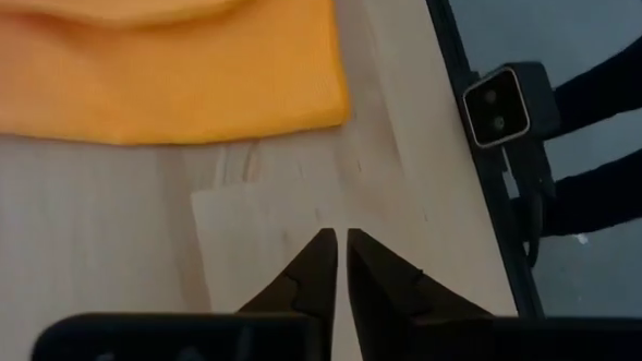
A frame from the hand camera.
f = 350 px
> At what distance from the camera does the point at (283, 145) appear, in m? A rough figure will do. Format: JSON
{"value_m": 0.22}
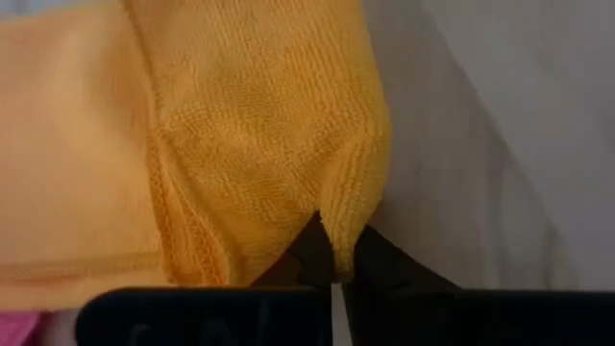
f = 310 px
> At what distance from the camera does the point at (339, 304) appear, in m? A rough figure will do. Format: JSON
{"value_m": 0.10}
